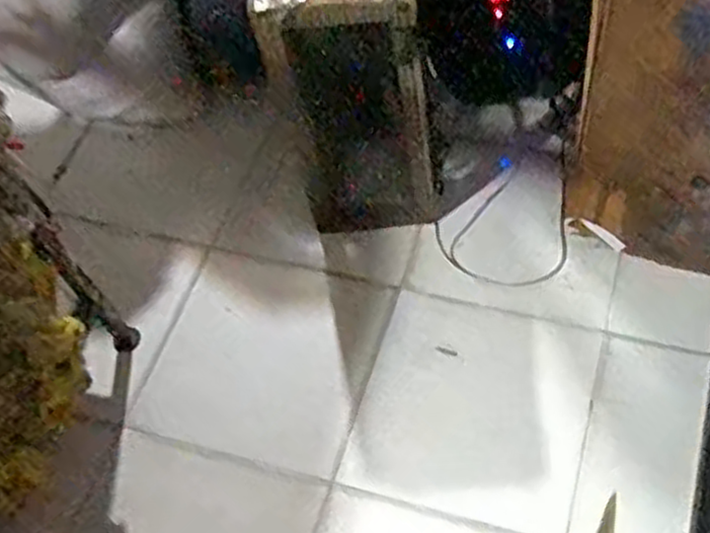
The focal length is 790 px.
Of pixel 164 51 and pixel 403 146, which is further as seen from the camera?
pixel 164 51

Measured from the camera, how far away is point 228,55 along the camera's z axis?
181.9cm

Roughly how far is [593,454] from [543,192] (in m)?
0.524

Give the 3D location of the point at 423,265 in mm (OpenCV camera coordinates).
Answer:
(143, 1, 1593)

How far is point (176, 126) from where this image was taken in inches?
74.91

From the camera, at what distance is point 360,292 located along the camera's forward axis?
161.5cm

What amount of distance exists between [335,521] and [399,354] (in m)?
0.315

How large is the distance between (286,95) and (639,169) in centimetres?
66.7

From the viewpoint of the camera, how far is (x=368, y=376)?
1.448m

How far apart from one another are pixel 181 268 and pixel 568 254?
0.779 m

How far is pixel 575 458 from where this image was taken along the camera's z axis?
4.356 feet

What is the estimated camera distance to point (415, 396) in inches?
55.93

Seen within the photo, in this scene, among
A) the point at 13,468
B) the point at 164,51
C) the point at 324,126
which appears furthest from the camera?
the point at 164,51

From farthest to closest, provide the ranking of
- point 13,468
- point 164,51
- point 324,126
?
point 164,51 > point 324,126 > point 13,468

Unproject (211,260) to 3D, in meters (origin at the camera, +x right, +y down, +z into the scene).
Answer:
(-0.284, -0.009, 1.641)

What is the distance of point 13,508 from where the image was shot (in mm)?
1316

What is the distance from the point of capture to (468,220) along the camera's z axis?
162.0 cm

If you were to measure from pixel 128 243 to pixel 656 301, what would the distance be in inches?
47.72

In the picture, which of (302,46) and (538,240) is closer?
(302,46)

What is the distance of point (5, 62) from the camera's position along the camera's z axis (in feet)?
5.634

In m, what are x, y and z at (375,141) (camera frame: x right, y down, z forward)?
(0.044, -0.238, 1.531)

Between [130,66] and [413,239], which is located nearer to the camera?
[413,239]

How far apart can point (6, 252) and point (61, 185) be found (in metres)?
0.665
